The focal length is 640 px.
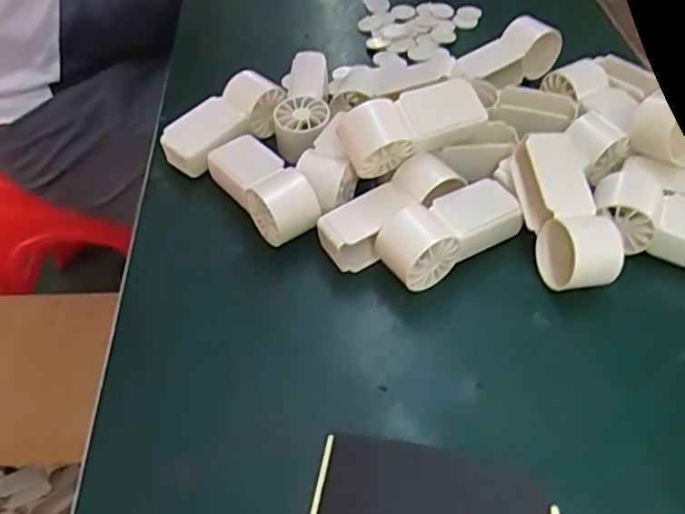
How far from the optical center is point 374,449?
306mm

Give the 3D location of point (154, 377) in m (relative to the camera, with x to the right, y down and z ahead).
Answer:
(-0.101, 0.065, 0.345)

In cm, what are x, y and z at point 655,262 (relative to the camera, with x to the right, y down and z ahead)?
(19.0, 0.4, 38.7)

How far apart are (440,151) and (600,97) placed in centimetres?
13.7

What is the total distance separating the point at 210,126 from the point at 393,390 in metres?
0.247

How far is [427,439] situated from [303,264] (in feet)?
0.434

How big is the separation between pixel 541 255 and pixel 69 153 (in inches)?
21.86

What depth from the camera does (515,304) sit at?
368mm

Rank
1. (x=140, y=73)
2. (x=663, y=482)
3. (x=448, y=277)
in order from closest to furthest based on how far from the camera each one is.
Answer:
(x=663, y=482) < (x=448, y=277) < (x=140, y=73)

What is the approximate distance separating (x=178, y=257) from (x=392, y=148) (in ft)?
0.490

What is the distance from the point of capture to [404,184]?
0.396 meters

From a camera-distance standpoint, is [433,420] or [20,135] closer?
[433,420]

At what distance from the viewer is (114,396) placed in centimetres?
33.9

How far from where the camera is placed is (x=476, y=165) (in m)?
0.418

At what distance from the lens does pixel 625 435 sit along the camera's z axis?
12.42 inches

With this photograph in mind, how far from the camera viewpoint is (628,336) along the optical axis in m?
0.354

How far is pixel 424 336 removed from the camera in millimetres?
356

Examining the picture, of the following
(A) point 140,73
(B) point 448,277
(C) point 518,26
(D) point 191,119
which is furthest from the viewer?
(A) point 140,73

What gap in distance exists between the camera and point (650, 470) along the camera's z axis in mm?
302

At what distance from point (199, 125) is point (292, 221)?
0.124m

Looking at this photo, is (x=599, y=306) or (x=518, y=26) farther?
(x=518, y=26)

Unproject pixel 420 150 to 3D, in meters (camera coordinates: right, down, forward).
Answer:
(0.049, -0.068, 0.406)
